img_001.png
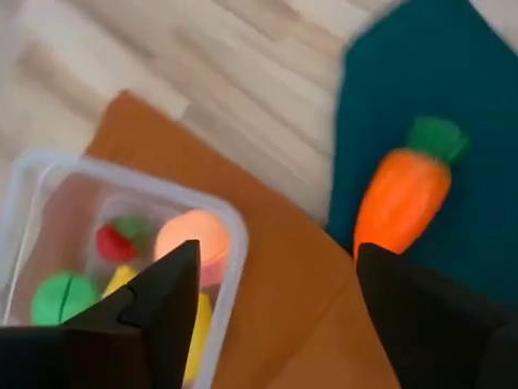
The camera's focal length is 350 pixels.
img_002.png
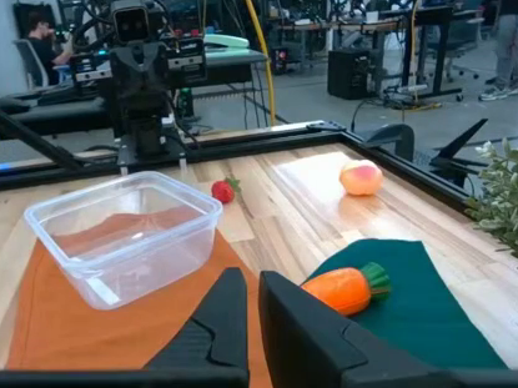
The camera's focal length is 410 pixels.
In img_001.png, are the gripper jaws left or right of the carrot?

left

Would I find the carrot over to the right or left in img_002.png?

right

